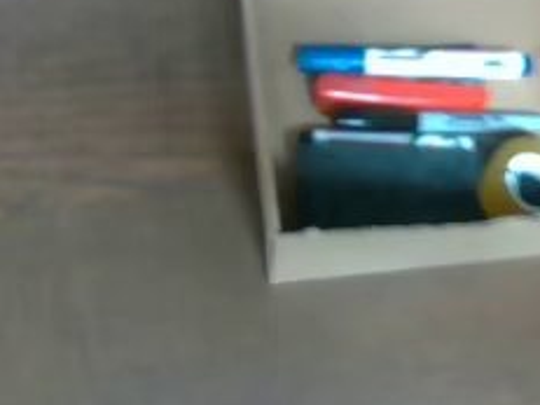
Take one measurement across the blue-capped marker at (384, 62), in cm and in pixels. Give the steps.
Actual span: about 13.8 cm
Opposite edges: (297, 60), (533, 66)
Span in the image = sqrt((533 - 297)^2 + (66 - 60)^2) = 236 px
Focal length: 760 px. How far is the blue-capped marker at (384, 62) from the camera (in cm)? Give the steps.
Distance = focal length * actual span / span in the image = 760 * 13.8 / 236 = 44.4 cm
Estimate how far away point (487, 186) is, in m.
0.419
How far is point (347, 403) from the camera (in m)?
0.415
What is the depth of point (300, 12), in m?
0.403
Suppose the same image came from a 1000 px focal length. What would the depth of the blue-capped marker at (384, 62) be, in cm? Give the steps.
Distance = focal length * actual span / span in the image = 1000 * 13.8 / 236 = 58.5 cm
